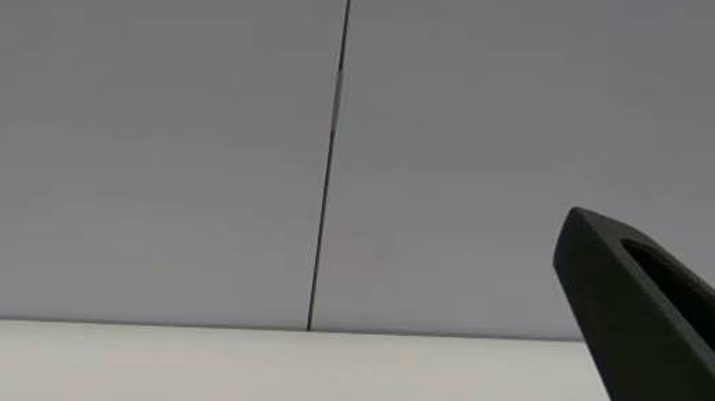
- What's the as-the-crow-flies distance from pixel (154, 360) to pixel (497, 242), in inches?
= 11.7
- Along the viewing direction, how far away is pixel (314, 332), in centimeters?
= 77.7
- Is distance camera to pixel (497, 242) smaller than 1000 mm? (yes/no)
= yes
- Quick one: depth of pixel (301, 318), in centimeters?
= 77.0
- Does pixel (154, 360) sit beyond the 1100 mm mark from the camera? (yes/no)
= no
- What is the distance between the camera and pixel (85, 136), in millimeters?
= 669
